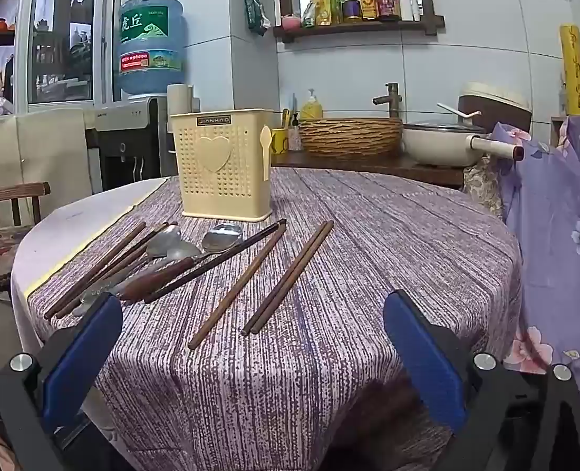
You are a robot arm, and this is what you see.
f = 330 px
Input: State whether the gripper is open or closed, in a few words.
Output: The gripper is open.
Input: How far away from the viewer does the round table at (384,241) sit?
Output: 14.8 in
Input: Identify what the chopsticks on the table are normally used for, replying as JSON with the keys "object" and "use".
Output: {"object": "chopsticks", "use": "picking up and eating food"}
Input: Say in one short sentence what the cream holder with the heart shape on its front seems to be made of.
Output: It seems to be made of plastic.
